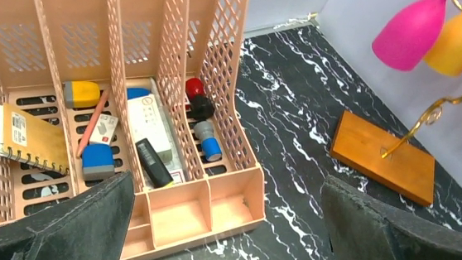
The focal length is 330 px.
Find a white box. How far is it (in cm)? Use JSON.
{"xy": [102, 134], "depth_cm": 50.0}
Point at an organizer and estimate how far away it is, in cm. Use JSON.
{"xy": [118, 16], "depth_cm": 36.1}
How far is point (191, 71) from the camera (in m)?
0.617
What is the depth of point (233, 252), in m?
0.473
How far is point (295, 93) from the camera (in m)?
0.693
